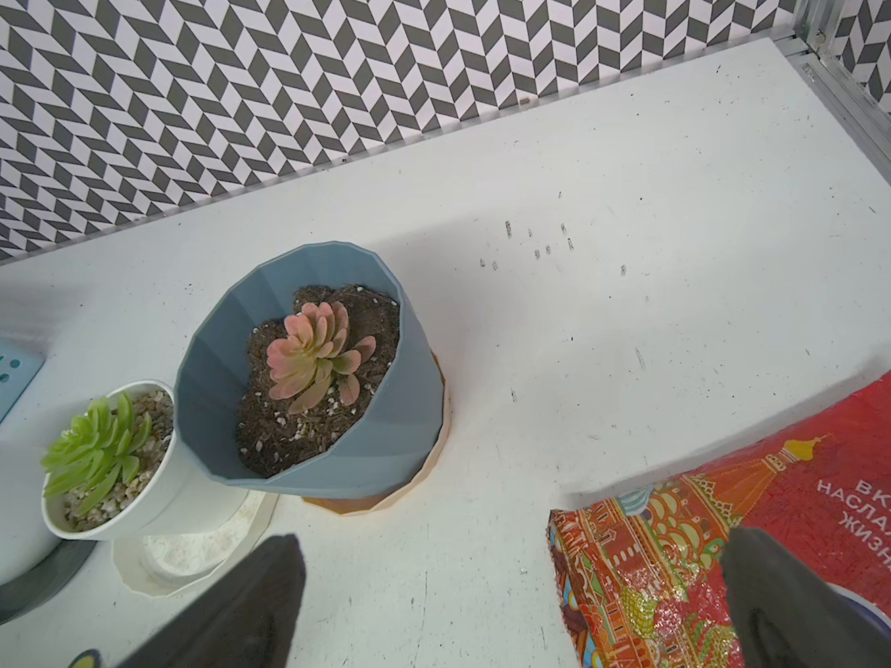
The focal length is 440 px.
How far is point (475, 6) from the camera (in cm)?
44.3
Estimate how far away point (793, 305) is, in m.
0.314
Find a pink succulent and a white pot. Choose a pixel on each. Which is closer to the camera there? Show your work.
Pink succulent: pixel (310, 357), depth ≈ 24.2 cm
White pot: pixel (183, 502), depth ≈ 27.5 cm
Depths: 24.2 < 27.5
Closer to the camera: pink succulent
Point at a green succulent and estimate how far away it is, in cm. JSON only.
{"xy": [91, 459], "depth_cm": 25.8}
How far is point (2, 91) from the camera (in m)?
0.458
